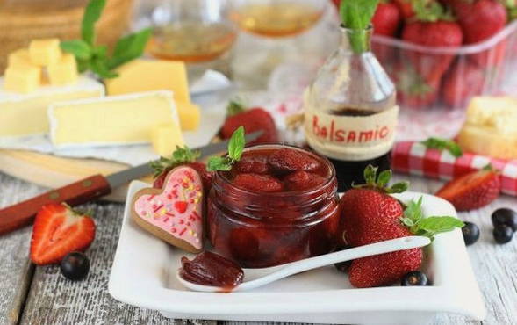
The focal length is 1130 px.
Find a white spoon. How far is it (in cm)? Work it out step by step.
Position in the image: (315, 263)
Endpoints: (187, 287), (427, 238)
Span in the image = √((427 - 187)² + (287 - 238)²) = 245 px
Physical span ≈ 12.9 cm
Distance = focal length × physical span / span in the image = 1130 × 12.9 / 245 = 59.5 cm
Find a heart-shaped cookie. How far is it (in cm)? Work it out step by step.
Position in the image: (173, 209)
Endpoints: (168, 172), (180, 248)
Span in the image = √((180 - 168)² + (248 - 172)²) = 77 px
Physical span ≈ 4.3 cm
Distance = focal length × physical span / span in the image = 1130 × 4.3 / 77 = 63.1 cm
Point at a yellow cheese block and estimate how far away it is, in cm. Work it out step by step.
Position in the image: (111, 119)
Endpoints: (50, 128), (175, 110)
Span in the image = √((175 - 50)² + (128 - 110)²) = 126 px
Physical span ≈ 8.8 cm
Distance = focal length × physical span / span in the image = 1130 × 8.8 / 126 = 78.9 cm
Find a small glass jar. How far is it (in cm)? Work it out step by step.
Position in the image: (274, 219)
Endpoints: (209, 226), (339, 213)
Span in the image = √((339 - 209)² + (226 - 213)²) = 131 px
Physical span ≈ 6.9 cm
Distance = focal length × physical span / span in the image = 1130 × 6.9 / 131 = 59.5 cm
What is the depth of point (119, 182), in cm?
72.6
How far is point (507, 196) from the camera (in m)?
0.749
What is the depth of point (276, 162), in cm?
60.4
